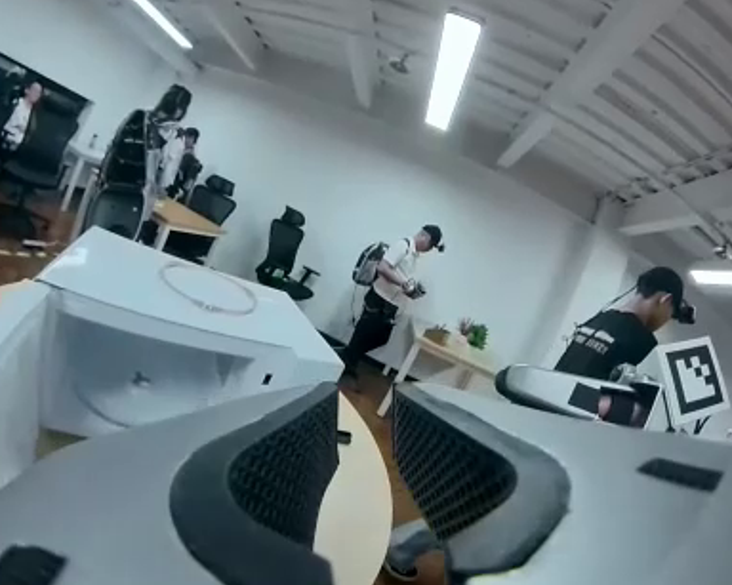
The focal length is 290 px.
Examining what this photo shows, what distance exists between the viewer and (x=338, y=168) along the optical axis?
10.062 feet

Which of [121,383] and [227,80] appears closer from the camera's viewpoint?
[121,383]

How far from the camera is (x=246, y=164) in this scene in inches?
125.07

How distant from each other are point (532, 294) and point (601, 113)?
6.527 ft

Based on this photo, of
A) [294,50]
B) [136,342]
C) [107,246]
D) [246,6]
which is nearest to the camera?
[107,246]

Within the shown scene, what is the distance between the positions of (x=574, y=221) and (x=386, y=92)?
8.889 ft

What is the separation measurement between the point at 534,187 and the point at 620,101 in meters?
1.431

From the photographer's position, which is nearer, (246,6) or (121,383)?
(121,383)

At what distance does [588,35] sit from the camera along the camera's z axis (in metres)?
1.068

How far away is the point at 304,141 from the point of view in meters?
3.071

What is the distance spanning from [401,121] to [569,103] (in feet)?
6.155

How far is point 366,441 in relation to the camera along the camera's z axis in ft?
2.413

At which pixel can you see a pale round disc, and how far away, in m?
(140, 399), 0.434 m

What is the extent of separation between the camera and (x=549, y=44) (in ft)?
4.262

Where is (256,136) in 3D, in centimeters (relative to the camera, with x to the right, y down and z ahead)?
(-138.6, -191.3, 312.4)

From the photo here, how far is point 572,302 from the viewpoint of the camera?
2.800 metres

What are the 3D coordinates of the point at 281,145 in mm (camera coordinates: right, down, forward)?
(-1038, -1747, 3106)

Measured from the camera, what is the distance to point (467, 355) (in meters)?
2.257
